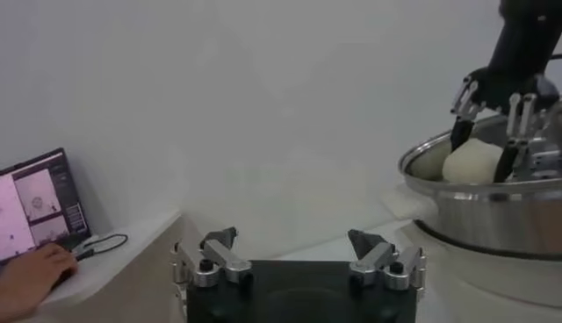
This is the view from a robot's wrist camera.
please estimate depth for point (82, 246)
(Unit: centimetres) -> It's about 67.7 centimetres away.
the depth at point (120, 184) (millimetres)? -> Point (120, 184) sits about 763 millimetres away.
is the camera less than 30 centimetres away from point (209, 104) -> No
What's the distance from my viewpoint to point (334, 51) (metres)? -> Point (334, 51) sits about 0.653 metres away.
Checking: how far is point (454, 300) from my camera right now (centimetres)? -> It's about 36.8 centimetres away.
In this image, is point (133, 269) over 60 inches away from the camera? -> No
